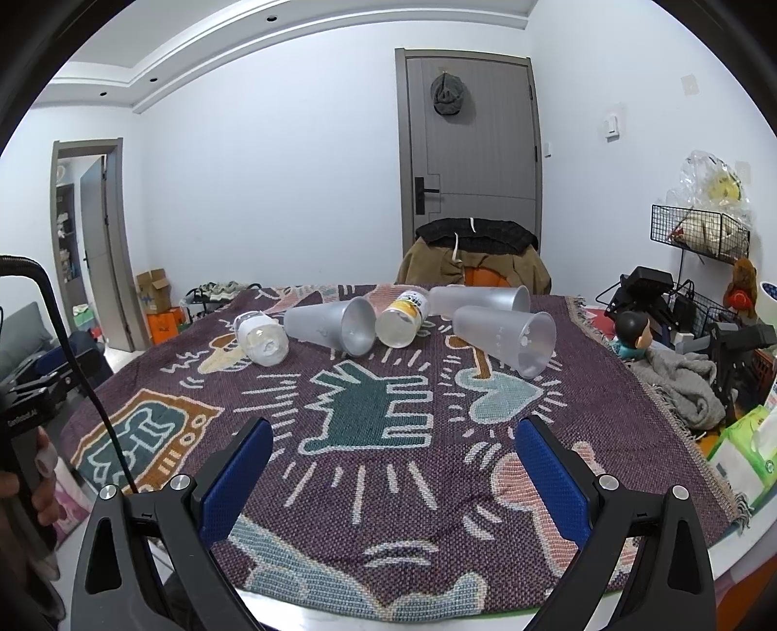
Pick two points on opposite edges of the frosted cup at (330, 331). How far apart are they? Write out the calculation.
Physical size ≈ 7.2 cm
Opposite edges: (326, 303), (334, 351)
Apparent size = √((334 - 326)² + (351 - 303)²) = 49 px
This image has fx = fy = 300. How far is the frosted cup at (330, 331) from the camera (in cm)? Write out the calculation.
Distance from the camera = focal length · physical size / apparent size = 300 · 7.2 / 49 = 44.1 cm
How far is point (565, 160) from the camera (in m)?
1.176
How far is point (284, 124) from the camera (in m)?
1.532
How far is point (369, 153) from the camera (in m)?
1.601
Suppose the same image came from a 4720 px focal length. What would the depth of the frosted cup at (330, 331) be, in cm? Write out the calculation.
Distance from the camera = focal length · physical size / apparent size = 4720 · 7.2 / 49 = 693.6 cm
